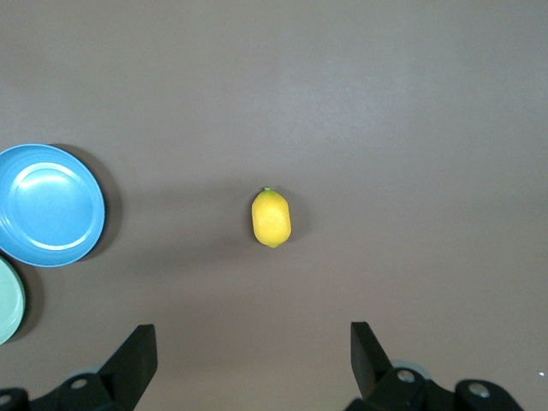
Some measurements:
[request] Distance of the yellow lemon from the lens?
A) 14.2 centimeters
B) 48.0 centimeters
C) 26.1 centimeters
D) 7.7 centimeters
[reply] B)
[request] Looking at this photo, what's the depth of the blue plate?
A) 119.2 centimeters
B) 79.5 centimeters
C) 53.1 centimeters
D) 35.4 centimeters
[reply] C)
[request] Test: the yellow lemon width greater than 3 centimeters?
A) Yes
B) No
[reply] A)
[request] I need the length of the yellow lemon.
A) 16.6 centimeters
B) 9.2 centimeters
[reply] B)
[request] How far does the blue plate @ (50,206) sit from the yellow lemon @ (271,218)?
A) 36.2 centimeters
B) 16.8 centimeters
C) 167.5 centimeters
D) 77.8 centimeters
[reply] A)
